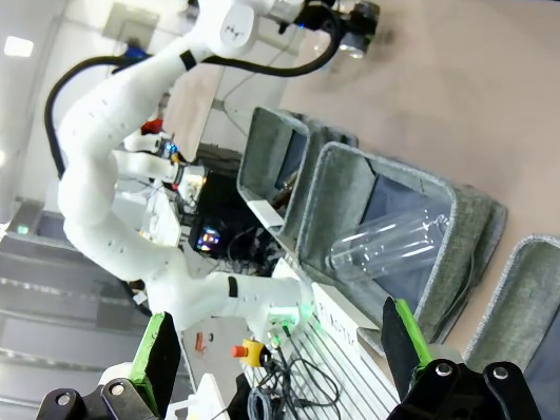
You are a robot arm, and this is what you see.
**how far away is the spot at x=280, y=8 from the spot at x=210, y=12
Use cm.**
12.2 centimeters

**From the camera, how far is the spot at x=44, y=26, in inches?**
143.4 inches

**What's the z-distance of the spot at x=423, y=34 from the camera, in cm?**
60.2 centimeters

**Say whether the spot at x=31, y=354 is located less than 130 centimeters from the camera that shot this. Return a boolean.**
false

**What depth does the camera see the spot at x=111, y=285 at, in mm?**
4423 millimeters

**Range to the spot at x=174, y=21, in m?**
4.704 meters

